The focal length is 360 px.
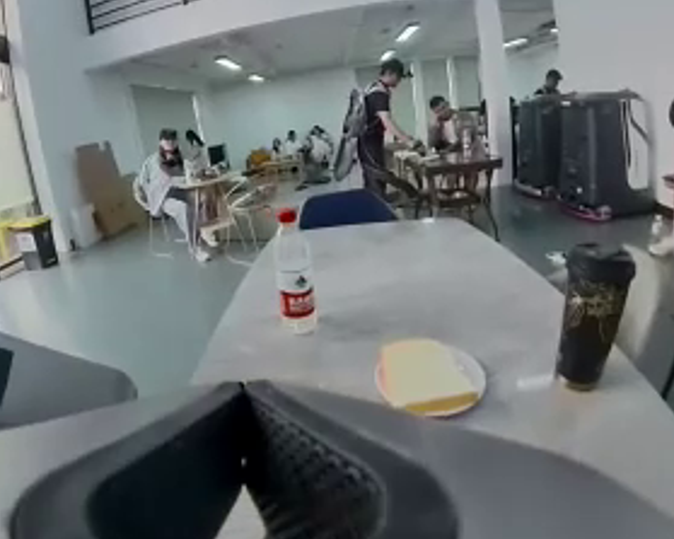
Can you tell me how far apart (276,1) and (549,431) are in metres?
4.57

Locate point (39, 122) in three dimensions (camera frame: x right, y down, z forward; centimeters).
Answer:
(-330.3, -161.0, 299.7)

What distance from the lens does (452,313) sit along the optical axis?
2.342 feet

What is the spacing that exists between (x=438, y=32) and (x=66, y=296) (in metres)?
5.71

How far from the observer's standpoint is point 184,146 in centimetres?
307.9

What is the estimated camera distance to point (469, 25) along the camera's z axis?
14.351 feet

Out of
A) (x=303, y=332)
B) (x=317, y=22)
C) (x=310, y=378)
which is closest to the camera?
(x=310, y=378)

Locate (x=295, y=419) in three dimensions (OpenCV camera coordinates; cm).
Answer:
(-0.9, 3.7, 8.9)

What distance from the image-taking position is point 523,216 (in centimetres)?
324.4

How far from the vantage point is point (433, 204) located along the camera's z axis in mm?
2831

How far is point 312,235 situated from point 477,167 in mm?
1898

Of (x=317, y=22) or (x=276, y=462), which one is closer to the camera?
(x=276, y=462)

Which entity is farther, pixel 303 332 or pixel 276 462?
pixel 303 332

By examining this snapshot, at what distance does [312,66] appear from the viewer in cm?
581.7

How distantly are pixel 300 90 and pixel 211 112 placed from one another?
5.544 ft

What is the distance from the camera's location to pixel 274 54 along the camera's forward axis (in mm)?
5062

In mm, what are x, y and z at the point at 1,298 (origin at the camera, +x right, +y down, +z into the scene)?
(-3001, 392, 2467)

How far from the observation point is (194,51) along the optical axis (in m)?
4.45

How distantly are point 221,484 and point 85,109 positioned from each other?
5222 millimetres

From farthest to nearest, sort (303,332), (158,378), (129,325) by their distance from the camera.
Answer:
(129,325)
(158,378)
(303,332)

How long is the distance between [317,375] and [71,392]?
0.48 meters

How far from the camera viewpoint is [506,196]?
386.4cm

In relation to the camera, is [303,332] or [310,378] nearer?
[310,378]
